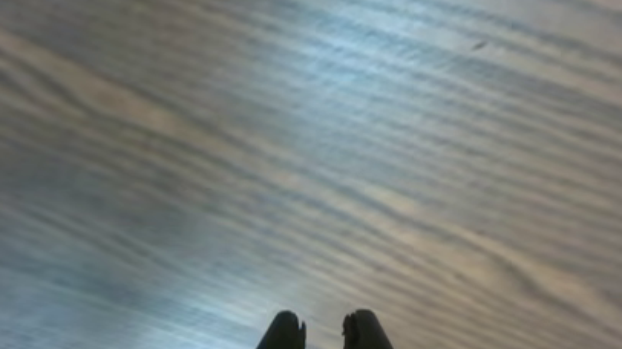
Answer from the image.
### Find the distance between pixel (x=572, y=293) and the camera. Report lengths in inches. Return JSON.
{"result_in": 8.8}

### Which is closer to the camera if you compare pixel (x=336, y=297) and pixel (x=207, y=118)? Return JSON.
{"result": "pixel (x=207, y=118)"}

### I want to know how far pixel (x=207, y=118) is from pixel (x=336, y=297). Report lengths in inches. Return JSON.
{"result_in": 3.5}

### Estimate how far pixel (x=432, y=306) lies from pixel (x=471, y=222) in the physical scene. Report lengths in inches. Return JSON.
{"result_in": 1.6}

### Compute the depth of pixel (x=471, y=222) in camera coordinates. Report lengths in inches. Return JSON.
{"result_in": 8.1}

